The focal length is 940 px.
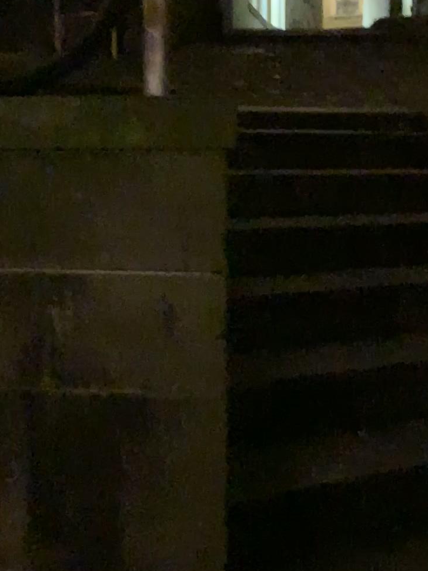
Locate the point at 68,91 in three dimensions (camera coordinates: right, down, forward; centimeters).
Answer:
(-28, -37, 178)

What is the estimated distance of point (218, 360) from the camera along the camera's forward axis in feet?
5.93

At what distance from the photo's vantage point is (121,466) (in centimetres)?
186

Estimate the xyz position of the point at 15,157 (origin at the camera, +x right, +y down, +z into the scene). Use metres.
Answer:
(-0.38, -0.25, 1.81)

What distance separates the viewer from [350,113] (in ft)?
15.3

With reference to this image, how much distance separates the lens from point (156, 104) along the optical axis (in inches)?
68.7

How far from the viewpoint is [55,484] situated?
189 centimetres

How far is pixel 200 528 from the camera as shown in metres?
1.84

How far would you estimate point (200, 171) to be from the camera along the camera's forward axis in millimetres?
1748

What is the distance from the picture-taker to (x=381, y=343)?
3125 millimetres

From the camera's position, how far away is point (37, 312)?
6.06 ft
